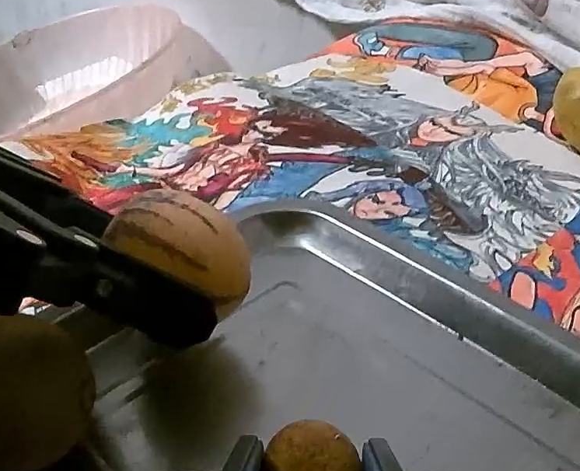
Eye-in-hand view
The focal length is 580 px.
Operator: Which sits in front relative to the camera, the point at 52,358 or the small brown fruit at 312,468?
Robot: The small brown fruit at 312,468 is in front.
Operator: What's the range from the camera to the point at 69,374?
Robot: 6.4 inches.
Operator: What is the distance between the camera and the point at 233,208?
Robot: It's 11.8 inches away.
Operator: Tell me if the point at 558,326 is nearer to the camera than 10 inches. True or false?
Robot: True.
